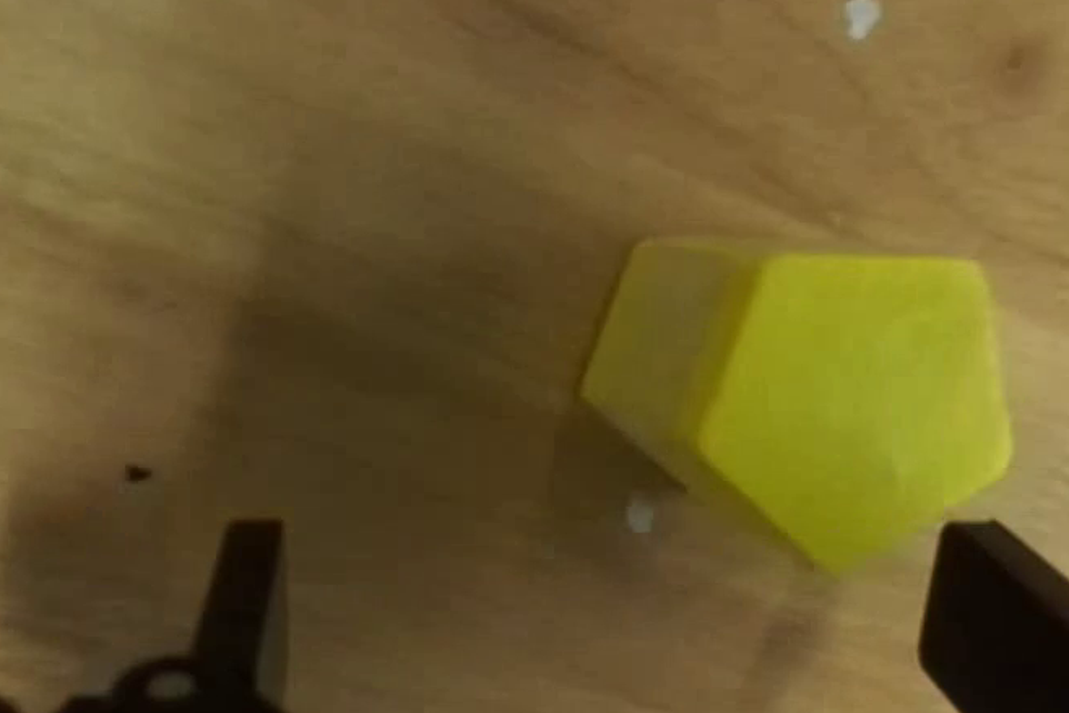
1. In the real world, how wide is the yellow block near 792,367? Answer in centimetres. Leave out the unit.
3.2
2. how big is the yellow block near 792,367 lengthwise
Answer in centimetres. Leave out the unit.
5.5
